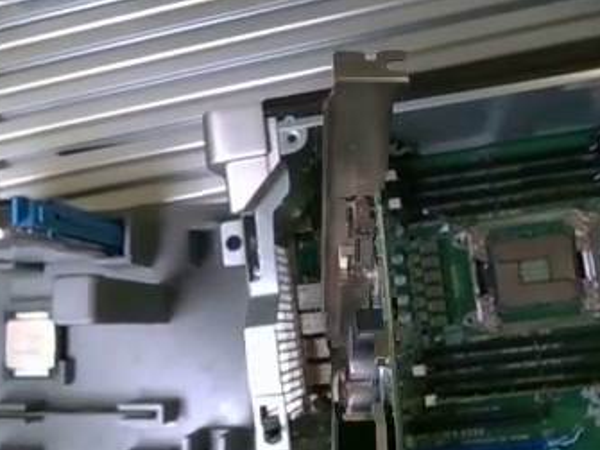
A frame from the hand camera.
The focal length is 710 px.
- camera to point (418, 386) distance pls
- Approximately 47.4 centimetres.
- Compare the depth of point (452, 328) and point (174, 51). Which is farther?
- Point (174, 51).
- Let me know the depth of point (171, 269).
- Approximately 54.5 centimetres.
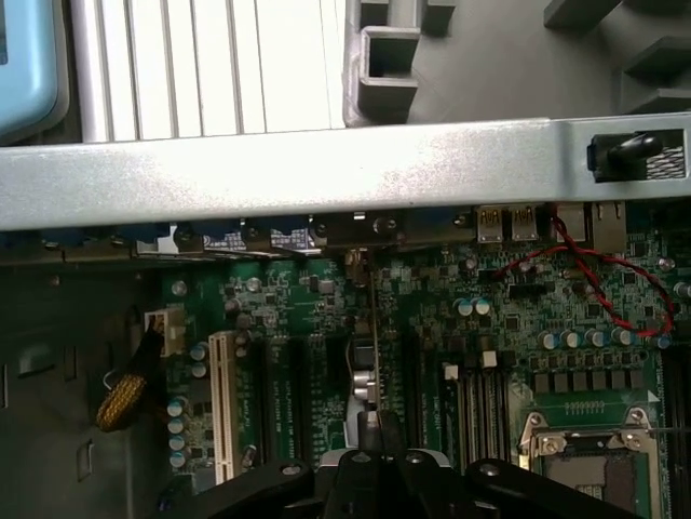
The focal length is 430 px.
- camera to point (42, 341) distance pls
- Approximately 15.5 centimetres.
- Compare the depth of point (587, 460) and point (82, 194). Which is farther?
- Point (587, 460).
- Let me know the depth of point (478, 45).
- Approximately 24.4 centimetres.
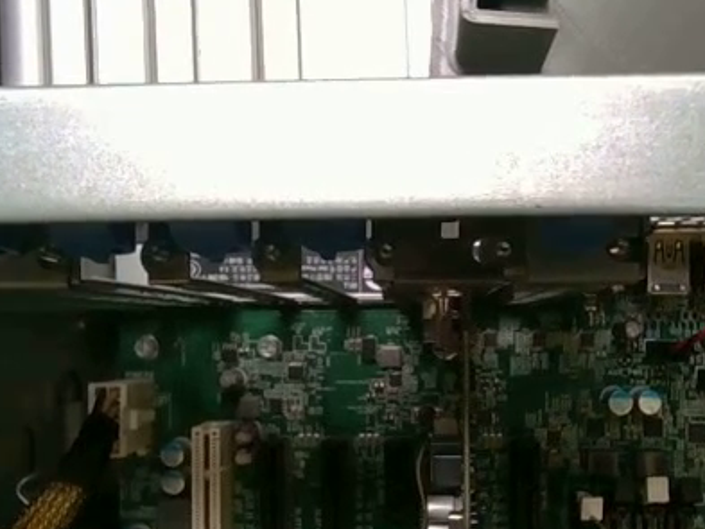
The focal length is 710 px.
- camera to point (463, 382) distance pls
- Approximately 21.7 centimetres.
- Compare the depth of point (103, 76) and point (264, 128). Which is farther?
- Point (103, 76).
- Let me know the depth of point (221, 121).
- Approximately 8.8 centimetres.
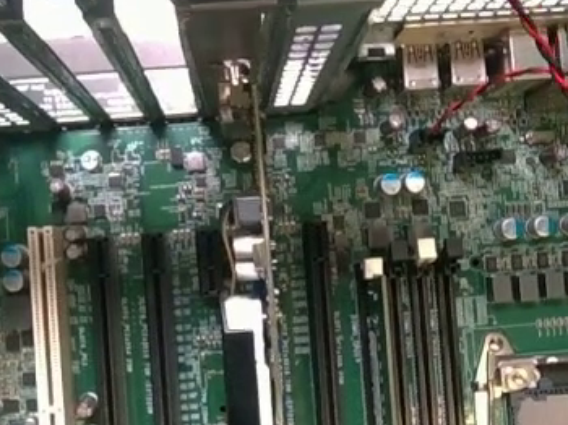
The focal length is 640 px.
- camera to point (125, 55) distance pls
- Approximately 17.1 centimetres.
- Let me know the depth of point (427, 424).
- Approximately 24.6 centimetres.
